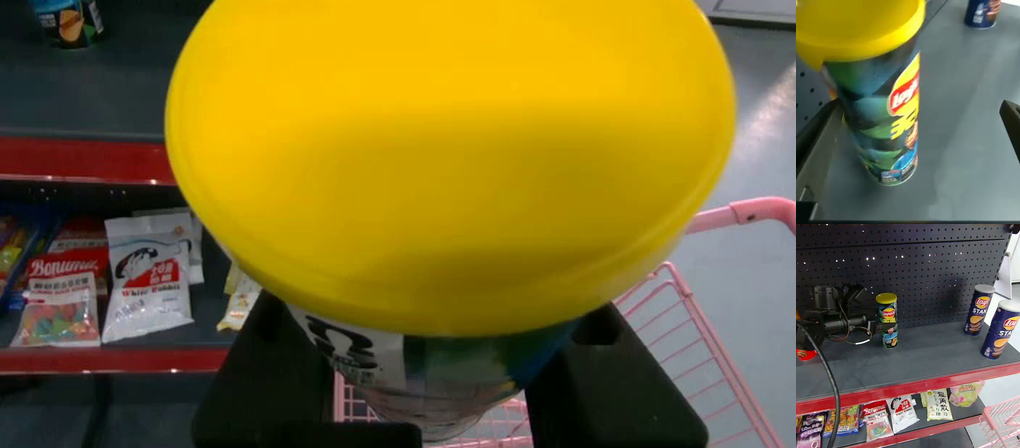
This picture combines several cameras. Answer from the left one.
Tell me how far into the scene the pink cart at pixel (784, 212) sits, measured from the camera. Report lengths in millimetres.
Looks like 529 mm.
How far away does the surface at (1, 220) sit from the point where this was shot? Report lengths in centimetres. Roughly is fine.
That's 78 cm.
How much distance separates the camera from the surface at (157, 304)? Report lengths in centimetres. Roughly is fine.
Around 73 cm.
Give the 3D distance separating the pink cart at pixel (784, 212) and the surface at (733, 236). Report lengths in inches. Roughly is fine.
I get 54 in.
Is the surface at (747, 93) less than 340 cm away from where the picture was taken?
Yes.
